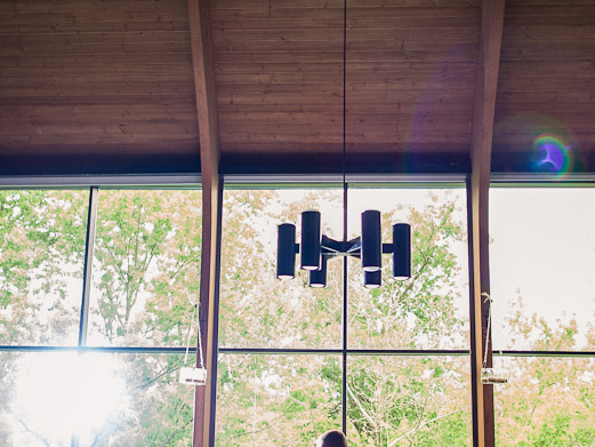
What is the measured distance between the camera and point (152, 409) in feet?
28.4

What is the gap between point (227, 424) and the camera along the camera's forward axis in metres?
8.84

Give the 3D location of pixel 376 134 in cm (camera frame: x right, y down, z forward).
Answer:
(85, -96, 827)

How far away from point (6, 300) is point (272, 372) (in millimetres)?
3076

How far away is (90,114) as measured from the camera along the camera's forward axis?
845 cm

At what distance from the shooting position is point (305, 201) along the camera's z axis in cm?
894

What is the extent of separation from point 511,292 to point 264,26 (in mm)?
3814

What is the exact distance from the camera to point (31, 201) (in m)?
9.02

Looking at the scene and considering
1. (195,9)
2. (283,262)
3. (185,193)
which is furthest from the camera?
(185,193)

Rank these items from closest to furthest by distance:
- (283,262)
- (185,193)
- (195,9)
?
(283,262), (195,9), (185,193)

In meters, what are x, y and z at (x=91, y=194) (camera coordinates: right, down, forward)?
(-2.29, -0.32, 8.72)

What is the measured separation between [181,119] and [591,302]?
190 inches

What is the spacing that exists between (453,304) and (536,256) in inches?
45.3

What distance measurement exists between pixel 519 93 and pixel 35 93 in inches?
201

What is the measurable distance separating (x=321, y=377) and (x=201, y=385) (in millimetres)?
1555

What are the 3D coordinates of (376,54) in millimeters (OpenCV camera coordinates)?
(804, -1717, 7809)

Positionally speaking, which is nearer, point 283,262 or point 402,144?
point 283,262

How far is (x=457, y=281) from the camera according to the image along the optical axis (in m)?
8.96

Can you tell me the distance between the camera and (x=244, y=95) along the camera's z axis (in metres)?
8.17

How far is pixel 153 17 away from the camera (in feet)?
25.5

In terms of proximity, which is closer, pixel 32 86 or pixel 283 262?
pixel 283 262

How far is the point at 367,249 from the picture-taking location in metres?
4.69

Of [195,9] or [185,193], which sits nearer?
[195,9]
